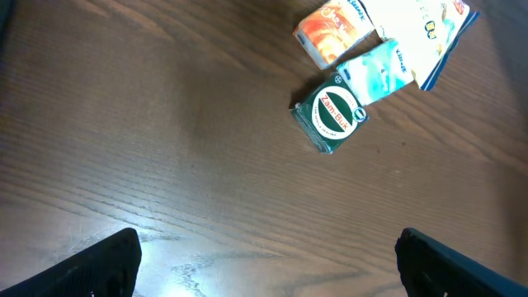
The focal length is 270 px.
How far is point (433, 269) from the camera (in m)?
0.075
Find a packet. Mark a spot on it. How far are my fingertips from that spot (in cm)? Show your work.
Where the fingertips would meet: at (263, 244), depth: about 9.5 cm
Packet: at (331, 115), depth: about 27.7 cm
Forward = object depth - fingertip depth = 27.7 - 9.5 = 18.2 cm
Right of the fingertips: about 6.8 cm
Down from the fingertips: about -6.9 cm
Total distance = sqrt(forward^2 + right^2 + down^2) = sqrt(18.2^2 + 6.8^2 + (-6.9)^2) = 20.6 cm
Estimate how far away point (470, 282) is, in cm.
6.1
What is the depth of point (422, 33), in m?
0.321
